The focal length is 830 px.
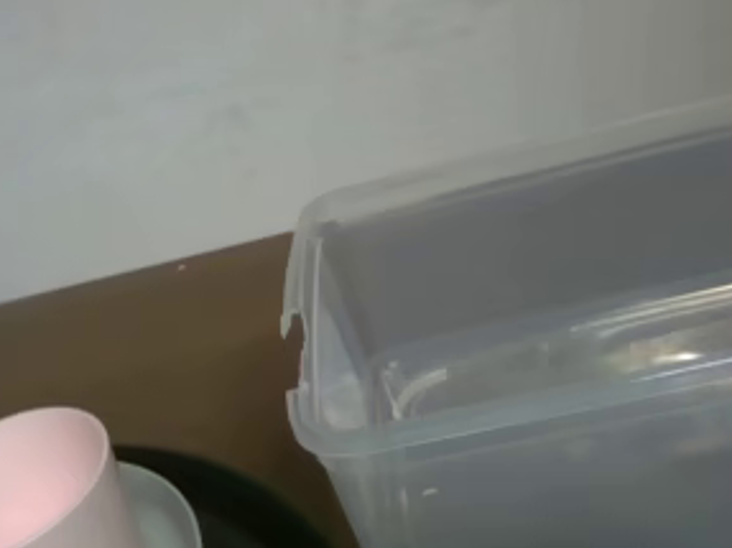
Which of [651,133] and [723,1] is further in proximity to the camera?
[723,1]

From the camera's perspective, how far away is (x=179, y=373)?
19.38 inches

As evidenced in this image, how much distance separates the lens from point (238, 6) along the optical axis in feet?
1.86

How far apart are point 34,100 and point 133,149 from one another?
0.249 feet

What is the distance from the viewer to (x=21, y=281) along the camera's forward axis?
0.65 metres

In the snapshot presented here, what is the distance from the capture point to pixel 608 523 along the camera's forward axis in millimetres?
266

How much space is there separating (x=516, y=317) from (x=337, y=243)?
0.341 ft

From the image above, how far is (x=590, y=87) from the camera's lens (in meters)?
0.61

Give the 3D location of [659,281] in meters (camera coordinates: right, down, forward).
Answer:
(0.146, 0.004, 0.419)

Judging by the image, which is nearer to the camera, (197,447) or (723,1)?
(197,447)

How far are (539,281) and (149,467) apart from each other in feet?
0.69

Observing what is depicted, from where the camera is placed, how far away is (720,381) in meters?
0.22

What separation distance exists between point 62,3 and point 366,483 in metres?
0.45

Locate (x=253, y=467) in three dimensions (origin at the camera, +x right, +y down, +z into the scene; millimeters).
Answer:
(-55, 94, 396)

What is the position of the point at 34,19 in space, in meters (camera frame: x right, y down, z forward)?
(-0.226, -0.173, 0.561)

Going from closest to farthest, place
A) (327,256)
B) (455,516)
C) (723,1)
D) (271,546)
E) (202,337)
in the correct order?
(455,516) < (271,546) < (327,256) < (202,337) < (723,1)

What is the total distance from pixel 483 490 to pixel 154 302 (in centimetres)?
38.9

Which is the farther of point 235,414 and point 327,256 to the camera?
point 235,414

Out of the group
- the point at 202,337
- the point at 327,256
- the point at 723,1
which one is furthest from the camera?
the point at 723,1

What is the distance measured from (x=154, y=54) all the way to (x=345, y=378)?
0.34 meters

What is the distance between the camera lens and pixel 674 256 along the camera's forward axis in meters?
0.41

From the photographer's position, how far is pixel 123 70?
1.903ft

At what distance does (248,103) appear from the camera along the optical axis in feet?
1.95
